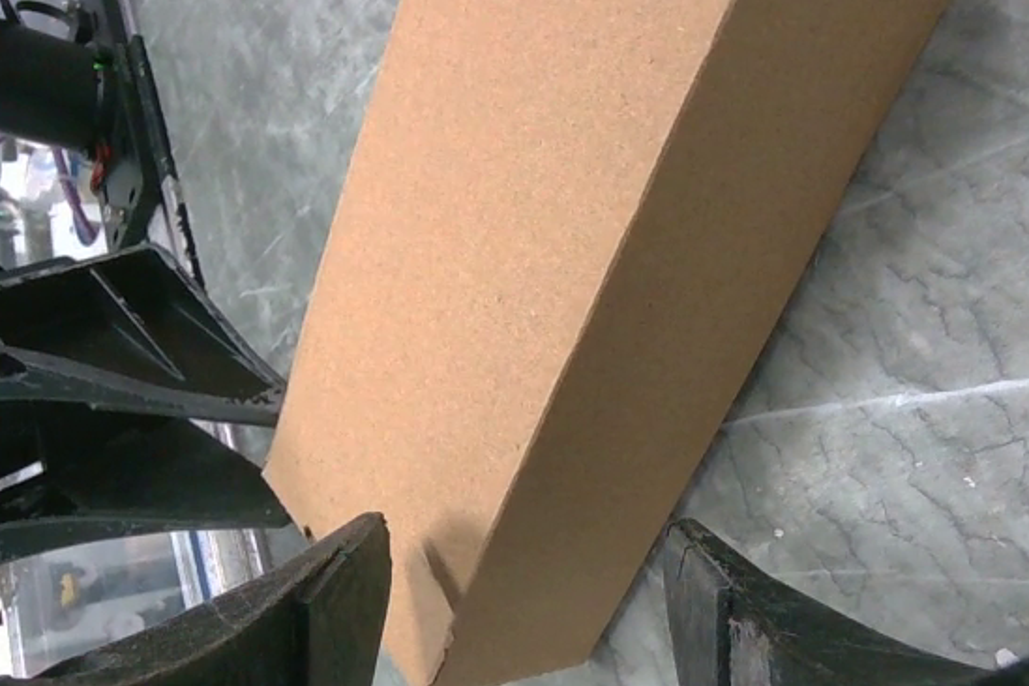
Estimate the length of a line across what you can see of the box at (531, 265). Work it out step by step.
Real size ≈ 10.4 cm
Opposite edges: (350, 168), (743, 378)
Size in pixels = √((743 - 350)² + (378 - 168)²) = 446 px
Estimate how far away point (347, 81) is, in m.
0.278
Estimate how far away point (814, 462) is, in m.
0.154
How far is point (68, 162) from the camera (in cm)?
53.0
